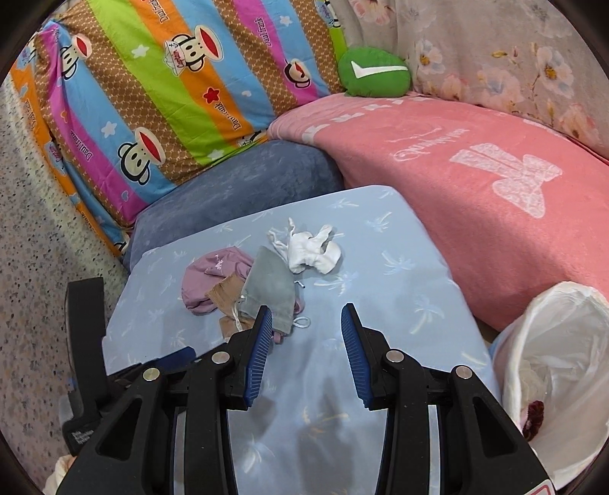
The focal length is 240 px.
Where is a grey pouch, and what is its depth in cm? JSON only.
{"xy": [269, 284], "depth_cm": 28.0}
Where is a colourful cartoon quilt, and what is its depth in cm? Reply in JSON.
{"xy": [151, 91], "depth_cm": 54.4}
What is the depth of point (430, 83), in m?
0.738
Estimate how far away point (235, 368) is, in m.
0.075
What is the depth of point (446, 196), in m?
0.335
